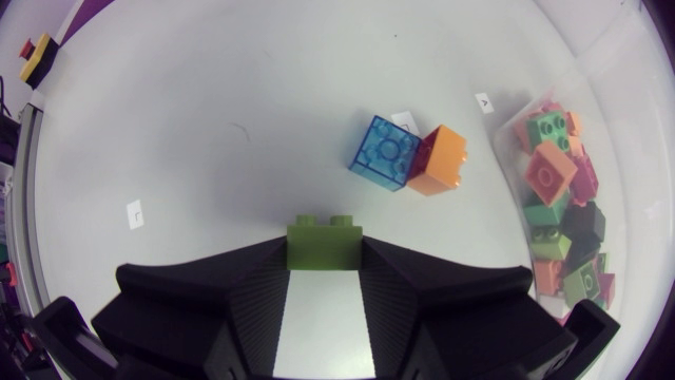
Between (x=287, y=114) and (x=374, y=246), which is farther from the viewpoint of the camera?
(x=287, y=114)

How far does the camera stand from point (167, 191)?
0.437ft

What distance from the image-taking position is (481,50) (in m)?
0.178

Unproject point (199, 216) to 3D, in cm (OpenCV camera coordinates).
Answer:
(-7.9, 2.4, 13.2)

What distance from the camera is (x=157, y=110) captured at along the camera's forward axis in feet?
0.473

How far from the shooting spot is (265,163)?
14.1cm

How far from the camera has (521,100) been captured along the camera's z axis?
6.67 inches

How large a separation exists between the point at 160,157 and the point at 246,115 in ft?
0.226

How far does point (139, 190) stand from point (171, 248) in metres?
0.049

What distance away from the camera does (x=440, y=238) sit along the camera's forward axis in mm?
138

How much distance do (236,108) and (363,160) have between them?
9.0 centimetres

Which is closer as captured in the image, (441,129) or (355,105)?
(441,129)

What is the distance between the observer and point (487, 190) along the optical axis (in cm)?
14.7

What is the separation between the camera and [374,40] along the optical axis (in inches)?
6.57

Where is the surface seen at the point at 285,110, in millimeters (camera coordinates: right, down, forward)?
(-27, -43, 149)

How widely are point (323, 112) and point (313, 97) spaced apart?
0.013 metres

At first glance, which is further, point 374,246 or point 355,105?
point 355,105
